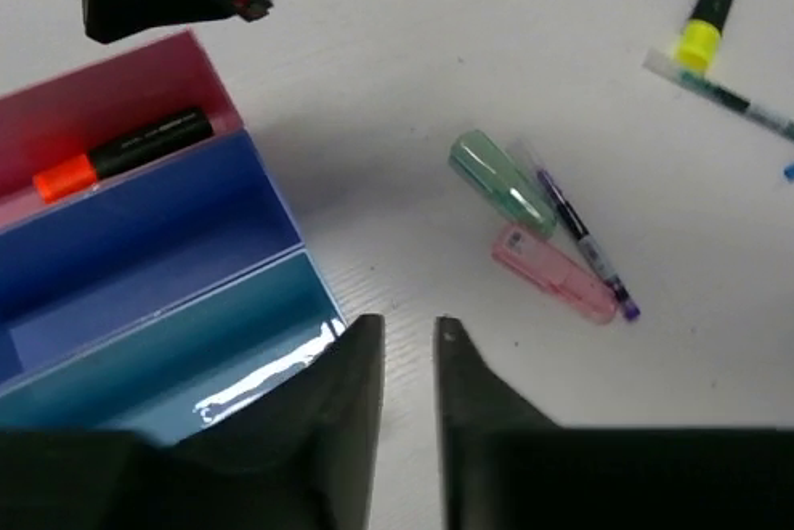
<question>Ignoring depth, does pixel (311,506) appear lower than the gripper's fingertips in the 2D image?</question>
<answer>Yes.</answer>
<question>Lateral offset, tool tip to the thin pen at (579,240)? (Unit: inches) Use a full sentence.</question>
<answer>The left-right offset of the thin pen at (579,240) with respect to the end effector is 3.9 in right.</answer>
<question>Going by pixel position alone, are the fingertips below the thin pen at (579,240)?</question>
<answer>Yes.</answer>
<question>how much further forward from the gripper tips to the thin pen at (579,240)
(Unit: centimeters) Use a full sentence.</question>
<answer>Along where the gripper points, the separation between its tips and the thin pen at (579,240) is 18.2 cm.</answer>
